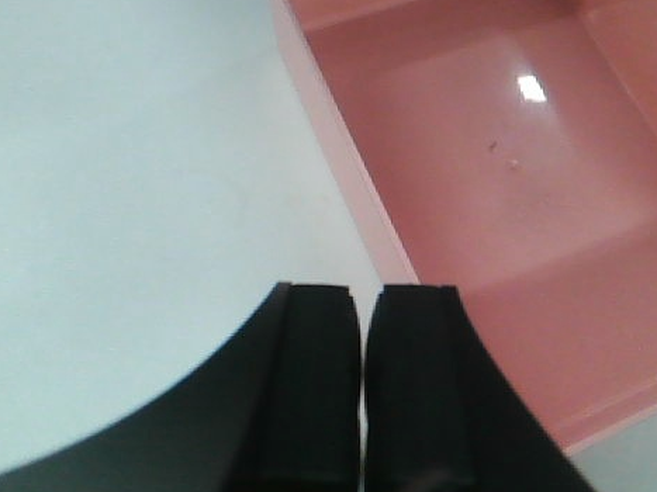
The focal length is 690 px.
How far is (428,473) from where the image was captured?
73 millimetres

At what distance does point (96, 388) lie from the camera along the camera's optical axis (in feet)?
1.21

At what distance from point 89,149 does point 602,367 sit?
0.31 metres

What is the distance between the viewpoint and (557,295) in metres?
0.40

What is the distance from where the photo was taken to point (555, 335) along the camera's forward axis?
15.32 inches

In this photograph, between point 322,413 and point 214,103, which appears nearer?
point 322,413

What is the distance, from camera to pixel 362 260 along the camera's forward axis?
15.69 inches

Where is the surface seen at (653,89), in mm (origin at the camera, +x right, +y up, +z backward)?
(201, 97, -420)

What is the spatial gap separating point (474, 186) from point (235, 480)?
0.36 metres

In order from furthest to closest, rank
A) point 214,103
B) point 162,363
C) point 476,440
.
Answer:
point 214,103 → point 162,363 → point 476,440

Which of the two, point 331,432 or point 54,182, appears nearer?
point 331,432

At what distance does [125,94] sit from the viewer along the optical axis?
0.42m

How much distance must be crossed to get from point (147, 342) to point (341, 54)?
0.21m

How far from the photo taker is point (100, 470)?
66 millimetres

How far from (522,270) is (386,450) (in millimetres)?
339

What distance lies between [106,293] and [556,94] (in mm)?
297

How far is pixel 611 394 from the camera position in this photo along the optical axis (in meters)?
0.38

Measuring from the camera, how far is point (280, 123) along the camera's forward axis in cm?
42.1

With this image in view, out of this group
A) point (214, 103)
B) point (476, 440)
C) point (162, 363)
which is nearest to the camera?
point (476, 440)

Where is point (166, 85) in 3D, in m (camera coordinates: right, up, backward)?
(-0.099, 0.098, -0.423)

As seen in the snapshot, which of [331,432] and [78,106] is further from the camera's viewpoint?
[78,106]

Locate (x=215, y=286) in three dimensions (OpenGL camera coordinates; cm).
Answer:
(-6.2, -2.2, -38.9)
